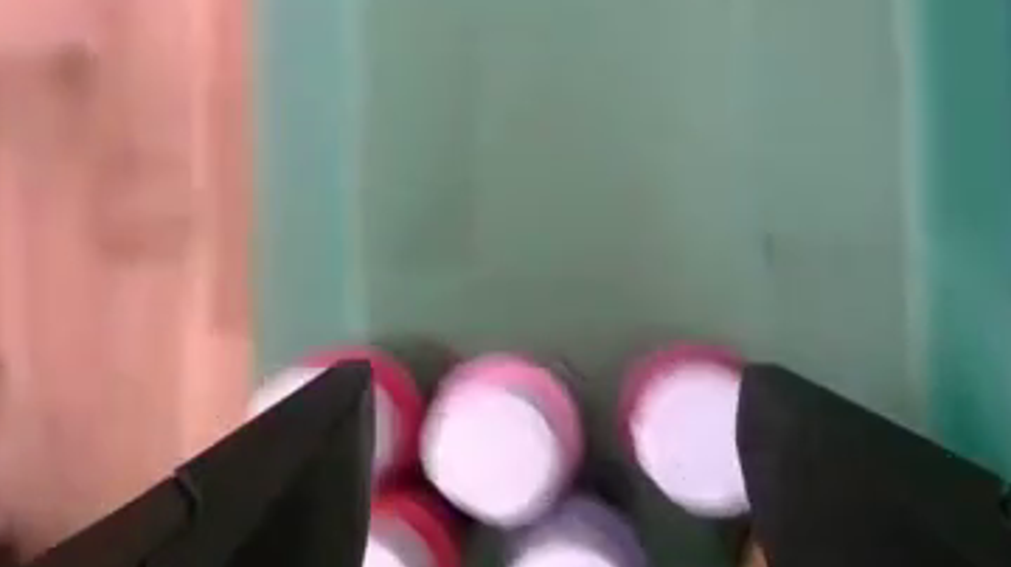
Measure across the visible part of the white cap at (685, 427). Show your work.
Real size ≈ 2.9 cm
Opposite edges: (681, 366), (691, 512)
Apparent size = √((691 − 681)² + (512 − 366)²) = 146 px
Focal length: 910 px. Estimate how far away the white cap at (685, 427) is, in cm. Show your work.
Depth = focal length × real size / apparent size = 910 × 2.9 / 146 = 18.1 cm
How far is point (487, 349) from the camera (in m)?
0.287
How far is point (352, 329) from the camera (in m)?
0.294
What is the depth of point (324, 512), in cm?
8.3
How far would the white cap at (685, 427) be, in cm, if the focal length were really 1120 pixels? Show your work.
Depth = focal length × real size / apparent size = 1120 × 2.9 / 146 = 22.2 cm
